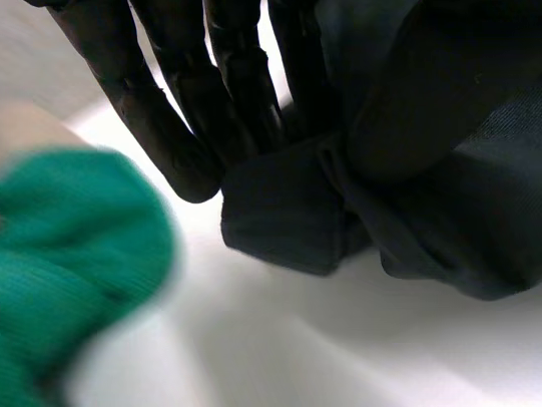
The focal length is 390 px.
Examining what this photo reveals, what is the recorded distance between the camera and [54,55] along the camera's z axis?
0.57 metres

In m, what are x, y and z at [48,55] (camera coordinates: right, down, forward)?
(-0.312, -0.208, 0.564)

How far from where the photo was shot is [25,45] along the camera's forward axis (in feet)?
1.78

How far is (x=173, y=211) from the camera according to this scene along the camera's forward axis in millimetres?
350

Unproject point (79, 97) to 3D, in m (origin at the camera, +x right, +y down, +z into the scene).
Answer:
(-0.289, -0.160, 0.606)

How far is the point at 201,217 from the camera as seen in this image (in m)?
0.33

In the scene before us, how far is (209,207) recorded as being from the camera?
1.115 ft

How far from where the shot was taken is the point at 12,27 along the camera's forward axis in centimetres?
52.9

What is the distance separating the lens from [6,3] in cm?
51.8

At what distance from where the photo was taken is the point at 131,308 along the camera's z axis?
11.46 inches

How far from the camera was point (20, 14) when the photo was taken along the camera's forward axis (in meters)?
0.53
